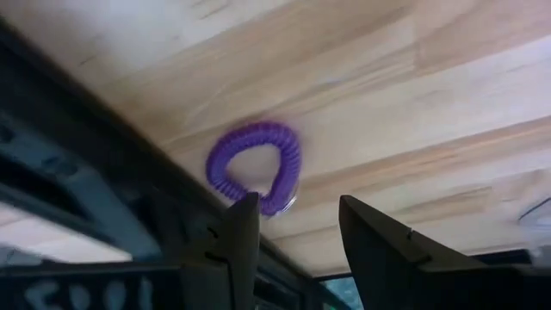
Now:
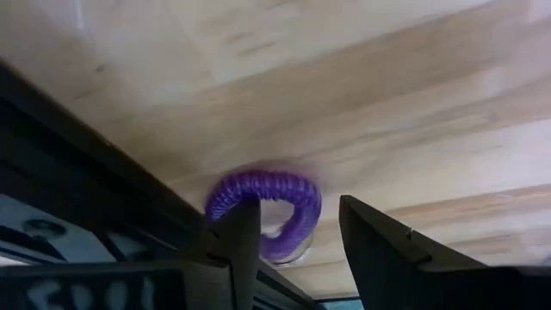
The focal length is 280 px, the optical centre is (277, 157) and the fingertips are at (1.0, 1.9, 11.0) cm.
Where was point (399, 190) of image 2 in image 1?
[359, 142]
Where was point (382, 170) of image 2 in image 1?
[339, 122]
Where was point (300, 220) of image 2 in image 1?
[285, 174]
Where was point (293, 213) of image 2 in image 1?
[279, 167]
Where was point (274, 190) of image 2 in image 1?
[259, 144]
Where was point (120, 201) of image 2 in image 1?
[121, 155]
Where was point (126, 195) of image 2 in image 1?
[126, 150]
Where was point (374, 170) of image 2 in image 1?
[332, 121]
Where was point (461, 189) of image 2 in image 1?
[412, 140]
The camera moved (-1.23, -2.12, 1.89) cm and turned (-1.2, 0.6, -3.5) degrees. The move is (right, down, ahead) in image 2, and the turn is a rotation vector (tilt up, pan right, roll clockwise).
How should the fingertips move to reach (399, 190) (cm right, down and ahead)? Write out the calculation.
In image 1: (359, 142)
Lens distortion: small
With the camera's turn undone = (359, 142) rotated by (1.2, -0.6, 3.5) degrees = (357, 141)
Shift in y = 141 - 190 = -49 px
Pixels from centre = 141 - 157 = -16 px
Depth = (focal length · move down - pixels from centre · move ahead) / shift = (280 · (-2.12) - (-16) · 1.89) / (-49) = (-593.6 - (-30.24)) / (-49) = -563.36 / (-49) = 11.5 cm
Right of the camera = (x - centre x) · depth / focal length = (399 - 277) · 11.5 / 280 = 5.0 cm
Down from the camera = (y - centre y) · depth / focal length = (190 - 157) · 11.5 / 280 = 1.4 cm
From the fingertips = (right, down, depth) - fingertips = (5.0, 1.4, 11.5) - (1.0, 1.9, 11.0) = (4.0, -0.5, 0.5) cm
If I closed now, would that point be between the fingertips? maybe
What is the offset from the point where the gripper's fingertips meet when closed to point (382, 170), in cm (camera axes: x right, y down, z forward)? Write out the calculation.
In image 1: (339, 122)
Lens distortion: small
With the camera's turn undone = (339, 122) rotated by (1.2, -0.6, 3.5) degrees = (338, 120)
Shift in y = 120 - 170 = -50 px
Pixels from centre = 120 - 157 = -37 px
Depth = (focal length · move down - pixels from centre · move ahead) / shift = (280 · (-2.12) - (-37) · 1.89) / (-50) = (-593.6 - (-69.93)) / (-50) = -523.67 / (-50) = 10.5 cm
Right of the camera = (x - centre x) · depth / focal length = (382 - 277) · 10.5 / 280 = 3.9 cm
Down from the camera = (y - centre y) · depth / focal length = (170 - 157) · 10.5 / 280 = 0.5 cm
From the fingertips = (right, down, depth) - fingertips = (3.9, 0.5, 10.5) - (1.0, 1.9, 11.0) = (2.9, -1.4, -0.5) cm
If I closed now, would that point be between the fingertips? maybe
